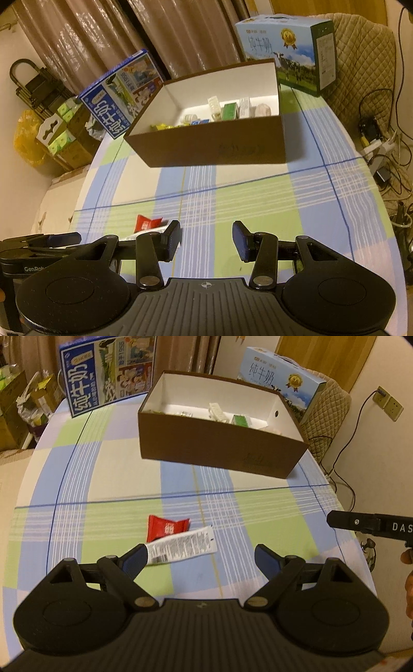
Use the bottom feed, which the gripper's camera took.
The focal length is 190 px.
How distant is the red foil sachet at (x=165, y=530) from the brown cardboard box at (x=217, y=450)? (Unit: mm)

186 millimeters

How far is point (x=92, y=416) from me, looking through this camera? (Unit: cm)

45.5 centimeters

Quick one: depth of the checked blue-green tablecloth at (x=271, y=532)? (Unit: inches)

13.9 inches

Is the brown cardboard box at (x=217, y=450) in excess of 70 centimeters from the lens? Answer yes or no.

no

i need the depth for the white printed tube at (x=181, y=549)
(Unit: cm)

29.2 centimeters

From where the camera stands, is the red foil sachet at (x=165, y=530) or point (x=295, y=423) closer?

the red foil sachet at (x=165, y=530)

